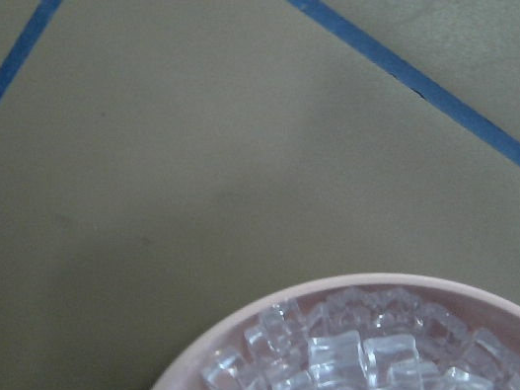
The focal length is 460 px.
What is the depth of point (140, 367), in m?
0.265
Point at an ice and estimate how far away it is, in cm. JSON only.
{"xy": [335, 355], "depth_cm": 20.6}
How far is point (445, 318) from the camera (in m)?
0.202
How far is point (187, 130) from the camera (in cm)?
25.3
